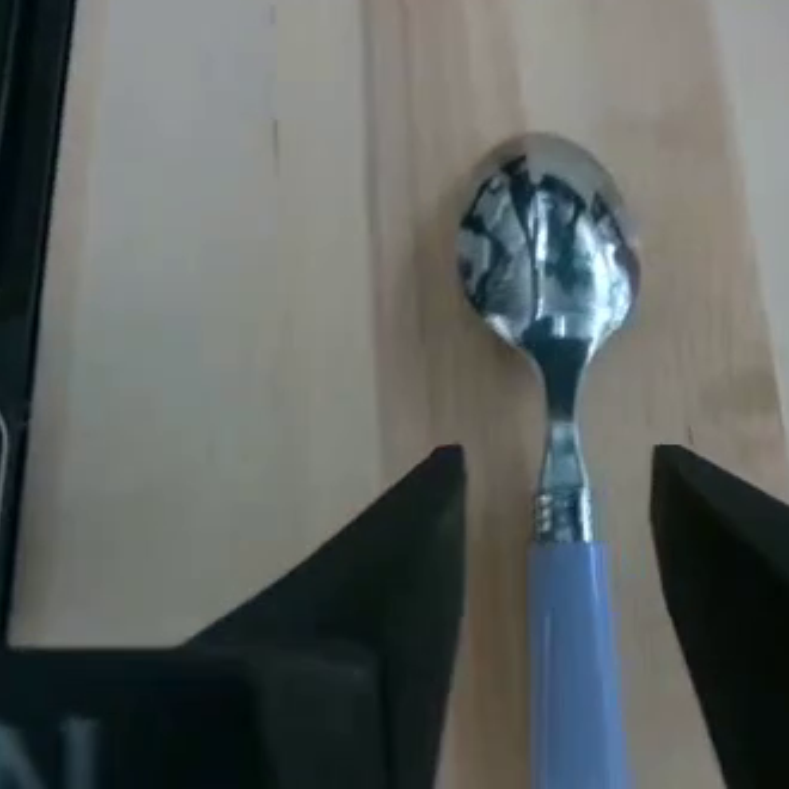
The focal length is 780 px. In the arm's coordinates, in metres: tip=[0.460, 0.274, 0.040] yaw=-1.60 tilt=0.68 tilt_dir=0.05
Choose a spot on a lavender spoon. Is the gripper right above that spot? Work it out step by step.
Lavender spoon: at (555, 407)
Where the gripper would land: (573, 499)
Offset right in the image ≈ -0.002 m
Offset up in the image ≈ 0.015 m
Image right, in the arm's axes = (cos(yaw), sin(yaw)) = (cos(-1.60), sin(-1.60)) = (-0.029, -1.000)
Image up, in the arm's axes = (-sin(yaw), cos(yaw)) = (1.000, -0.029)
Move = offset right · image right + offset up · image up = -0.002 · (-0.029, -1.000) + 0.015 · (1.000, -0.029) = (0.015, 0.002) m
Goal = tip + move = (0.460, 0.274) + (0.015, 0.002) = (0.475, 0.276) m
Length of the move = √(0.015² + 0.002²) = 0.015 m
Lined up (within 0.02 m)? 0.015 < 0.02, so yes
